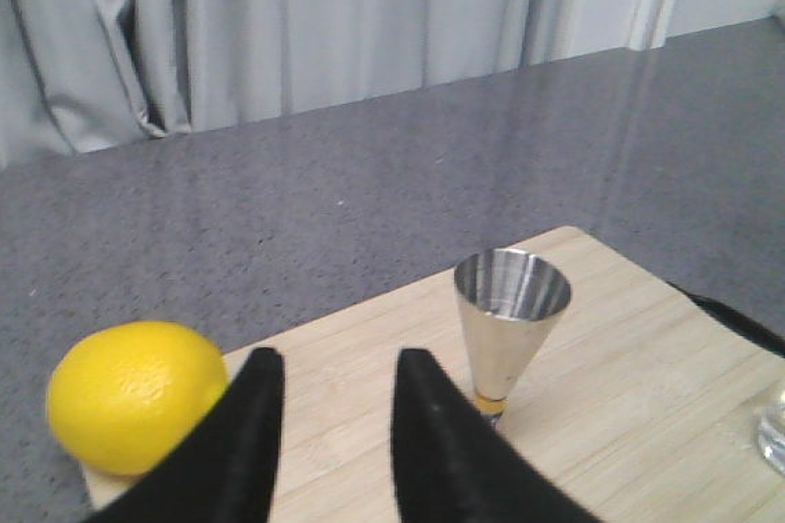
(1) Need the left-right offset of the lemon wrt the fingertips. (in metres)
Solution: 0.091 metres to the left
(2) Going 0.2 metres along the direction the fingers point: short of the lemon still? Answer yes or no.
Solution: no
